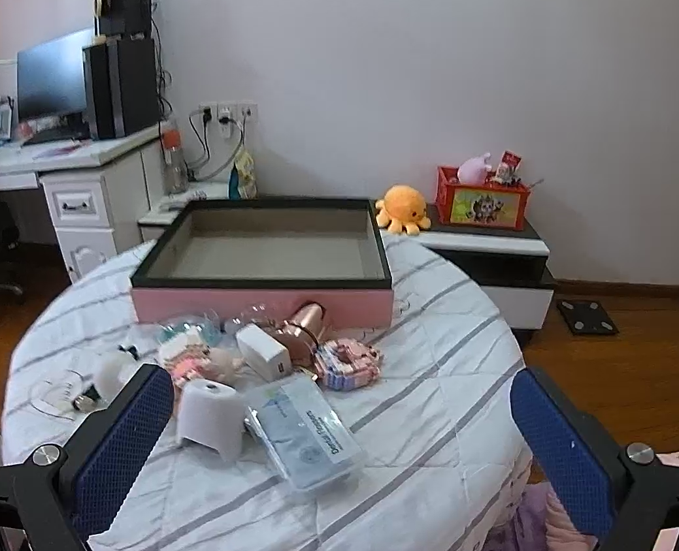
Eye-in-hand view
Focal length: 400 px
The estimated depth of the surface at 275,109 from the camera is 146 cm.
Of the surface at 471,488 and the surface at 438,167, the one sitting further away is the surface at 438,167.
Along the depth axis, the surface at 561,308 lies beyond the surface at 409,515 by 139 cm.
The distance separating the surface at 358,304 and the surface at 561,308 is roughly 157 cm.
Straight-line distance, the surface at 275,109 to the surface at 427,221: 73 cm.
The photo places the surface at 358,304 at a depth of 41 cm.
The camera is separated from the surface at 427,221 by 137 cm.
